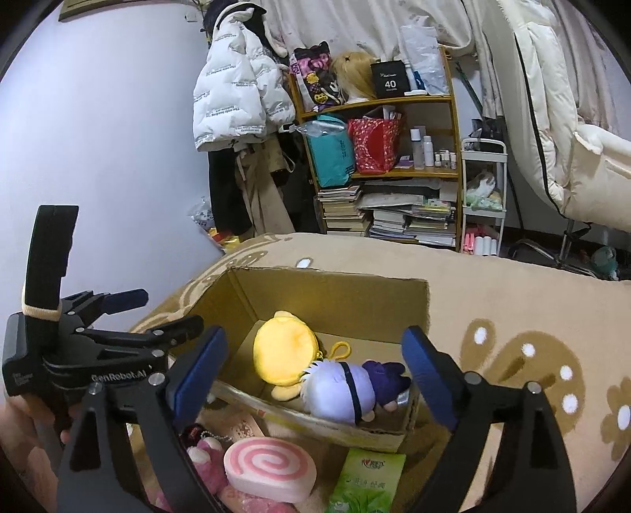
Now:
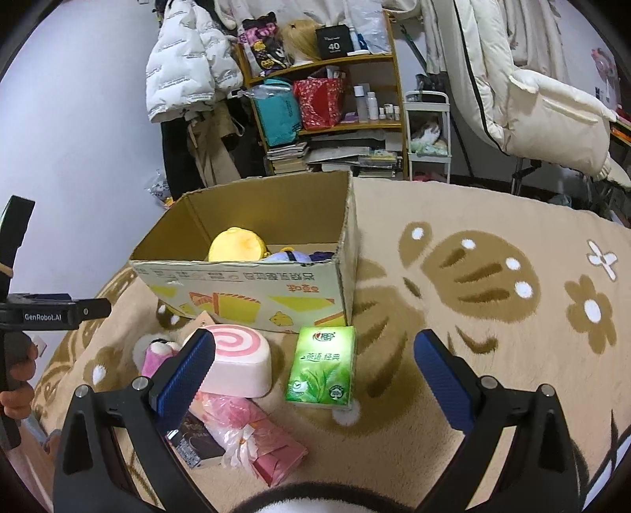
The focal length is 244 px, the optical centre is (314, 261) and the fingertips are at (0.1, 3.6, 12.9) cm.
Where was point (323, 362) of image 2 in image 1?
[368, 489]
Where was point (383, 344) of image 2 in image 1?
[427, 466]
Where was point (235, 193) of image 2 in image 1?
[287, 279]
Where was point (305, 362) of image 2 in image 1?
[349, 485]
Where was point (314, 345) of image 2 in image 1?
[361, 471]
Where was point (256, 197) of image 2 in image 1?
[312, 287]
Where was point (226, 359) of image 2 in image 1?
[269, 481]
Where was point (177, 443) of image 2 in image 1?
out of view
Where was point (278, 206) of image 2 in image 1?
[338, 301]
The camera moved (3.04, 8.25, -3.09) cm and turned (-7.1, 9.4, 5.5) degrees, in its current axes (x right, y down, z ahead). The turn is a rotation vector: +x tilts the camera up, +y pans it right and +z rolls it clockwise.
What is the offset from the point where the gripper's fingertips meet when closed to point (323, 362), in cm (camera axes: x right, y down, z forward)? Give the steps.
Match in image 1: (368, 489)
Lens distortion: too large to triangulate
Depth: about 19.1 cm
Right of the camera: about 0.7 cm
Down from the camera: about 8.4 cm
From the fingertips = (right, down, depth) - fingertips = (0.7, 8.4, 19.1) - (0.1, 3.6, 12.9) = (0.6, 4.8, 6.2) cm
Is that point where the fingertips would close? no
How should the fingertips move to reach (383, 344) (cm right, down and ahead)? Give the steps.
Match in image 1: (427, 466)
Lens distortion: too large to triangulate
Depth: about 22.1 cm
Right of the camera: about 6.7 cm
Down from the camera: about 8.0 cm
From the fingertips = (right, down, depth) - fingertips = (6.7, 8.0, 22.1) - (0.1, 3.6, 12.9) = (6.6, 4.4, 9.2) cm
Is that point where the fingertips would close? no
